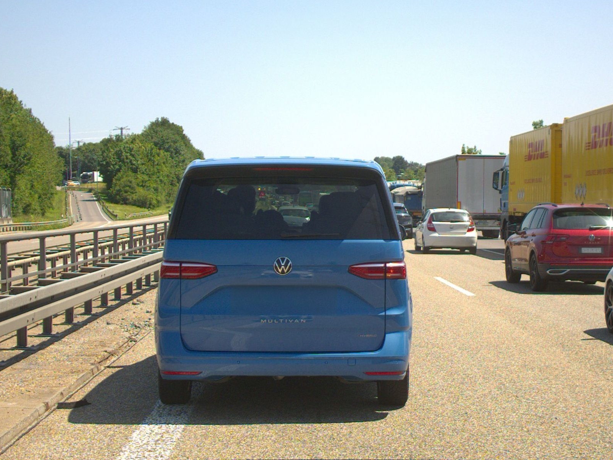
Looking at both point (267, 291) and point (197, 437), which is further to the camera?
point (267, 291)

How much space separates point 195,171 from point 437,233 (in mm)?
33343

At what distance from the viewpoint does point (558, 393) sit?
1067 centimetres

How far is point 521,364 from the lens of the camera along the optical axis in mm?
12699

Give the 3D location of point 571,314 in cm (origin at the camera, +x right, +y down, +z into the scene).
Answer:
(379, 119, 1873)

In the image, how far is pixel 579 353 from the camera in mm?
13736

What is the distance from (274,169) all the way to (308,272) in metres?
0.76

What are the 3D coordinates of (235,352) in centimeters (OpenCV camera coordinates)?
(-50, 85, 920)

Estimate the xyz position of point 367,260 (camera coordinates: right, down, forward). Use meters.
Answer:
(0.43, 0.22, 9.21)

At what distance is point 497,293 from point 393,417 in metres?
13.9

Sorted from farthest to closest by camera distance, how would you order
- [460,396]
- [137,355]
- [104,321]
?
[104,321] → [137,355] → [460,396]

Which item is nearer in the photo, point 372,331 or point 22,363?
point 372,331

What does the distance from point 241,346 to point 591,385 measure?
353 centimetres

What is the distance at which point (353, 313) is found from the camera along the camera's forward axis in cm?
921

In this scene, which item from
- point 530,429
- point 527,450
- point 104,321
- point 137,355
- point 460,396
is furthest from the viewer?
point 104,321

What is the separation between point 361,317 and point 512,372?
10.9ft

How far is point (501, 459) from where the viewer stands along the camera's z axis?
311 inches

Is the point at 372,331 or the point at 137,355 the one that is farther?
the point at 137,355

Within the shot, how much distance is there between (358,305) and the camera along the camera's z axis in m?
9.23

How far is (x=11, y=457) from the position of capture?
7.89 meters

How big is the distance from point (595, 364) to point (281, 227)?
472 cm

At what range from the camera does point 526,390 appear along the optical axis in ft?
36.0

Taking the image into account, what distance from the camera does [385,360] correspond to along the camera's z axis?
9.35 metres
